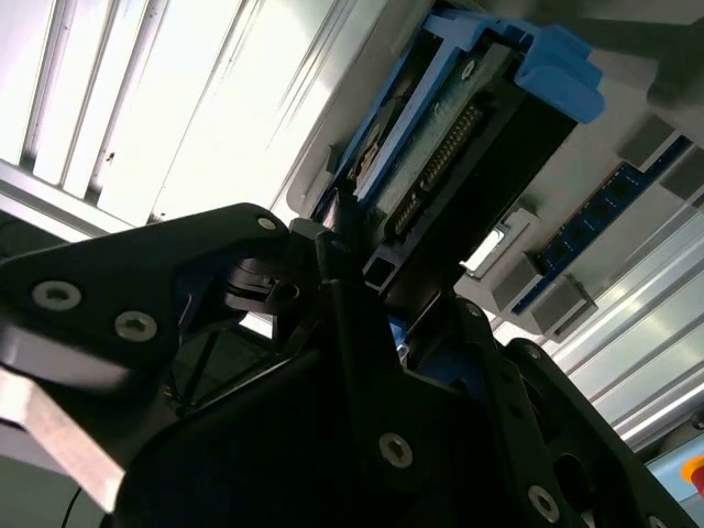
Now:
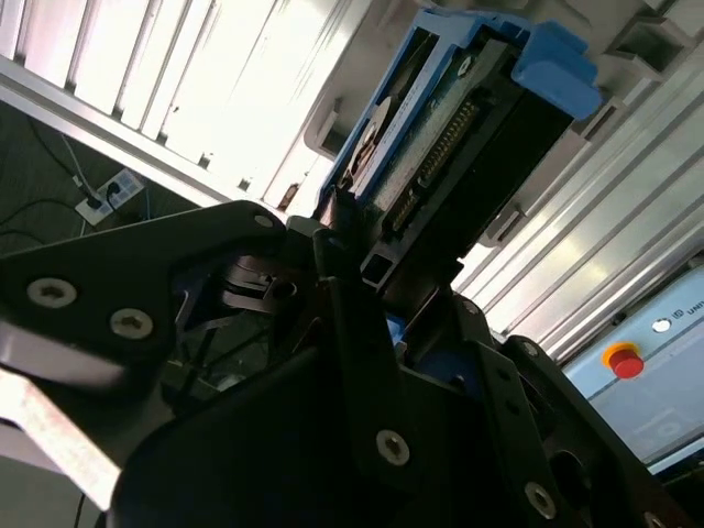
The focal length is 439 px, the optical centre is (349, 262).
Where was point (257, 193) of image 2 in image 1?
hidden
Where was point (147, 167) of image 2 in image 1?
[75, 232]
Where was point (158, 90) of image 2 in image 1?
[82, 132]
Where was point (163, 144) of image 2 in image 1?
[95, 204]
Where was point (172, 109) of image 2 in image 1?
[104, 156]
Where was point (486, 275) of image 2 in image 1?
hidden
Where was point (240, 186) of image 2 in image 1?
hidden
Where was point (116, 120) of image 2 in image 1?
[26, 173]
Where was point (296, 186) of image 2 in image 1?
hidden
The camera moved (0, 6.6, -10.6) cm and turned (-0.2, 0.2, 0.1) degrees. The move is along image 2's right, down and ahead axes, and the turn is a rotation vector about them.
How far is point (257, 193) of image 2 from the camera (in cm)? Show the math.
In image 1: hidden, so can't triangulate
Depth by eye ≈ 40.6 cm
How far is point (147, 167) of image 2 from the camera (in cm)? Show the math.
In image 1: (75, 232)
Lens distortion: small
Corrected for the turn = (75, 232) rotated by (0.2, -0.2, -0.1) degrees = (73, 231)
Shift in x = 73 − 147 = -74 px
Pixels from centre = 73 − 349 = -276 px
Depth = (focal length × move right − pixels from centre × move ahead) / shift = (439 × 0 − (-276) × (-10.6)) / (-74) = (0 − 2925.6) / (-74) = -2925.6 / (-74) = 39.5 cm
